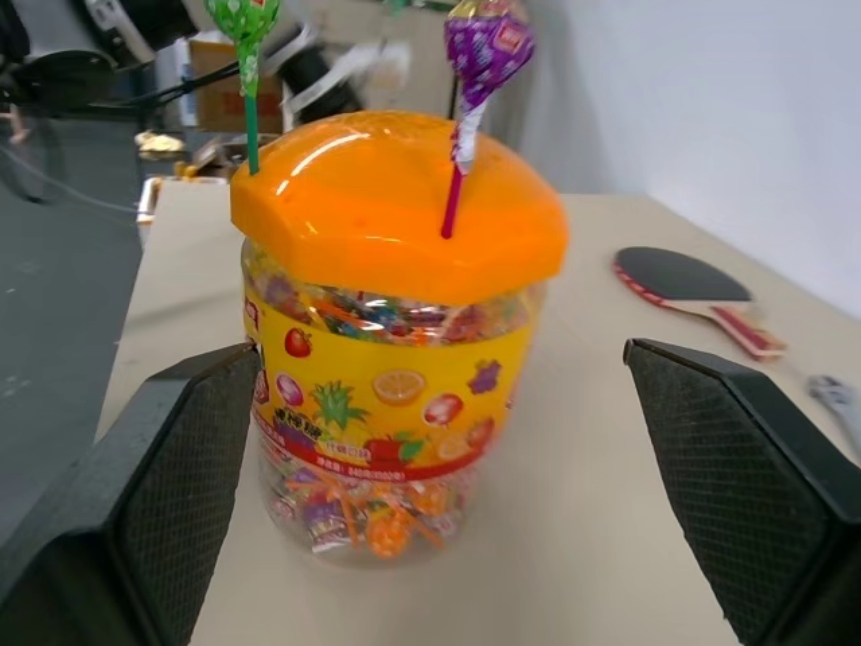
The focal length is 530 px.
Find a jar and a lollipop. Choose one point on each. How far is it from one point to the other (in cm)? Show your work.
Jar: at (390, 329), depth ≈ 18.2 cm
Lollipop: at (489, 34), depth ≈ 14.2 cm
Gap in the image plane ≈ 8.5 cm
Depth gap = 18.2 - 14.2 = 4.0 cm
Distance = sqrt(gap in the image plane^2 + depth gap^2) = sqrt(8.5^2 + 4.0^2) = 9.4 cm
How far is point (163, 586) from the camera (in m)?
0.06
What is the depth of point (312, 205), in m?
0.17
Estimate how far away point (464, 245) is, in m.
0.17
